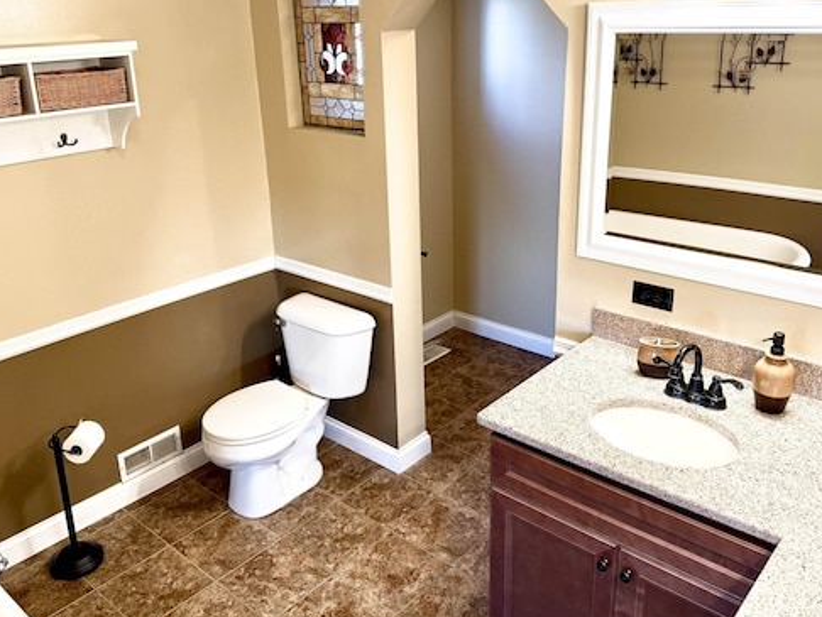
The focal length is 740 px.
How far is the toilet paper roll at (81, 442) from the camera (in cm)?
275.0
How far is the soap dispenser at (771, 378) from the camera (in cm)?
203.1
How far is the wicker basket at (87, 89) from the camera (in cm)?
258.6
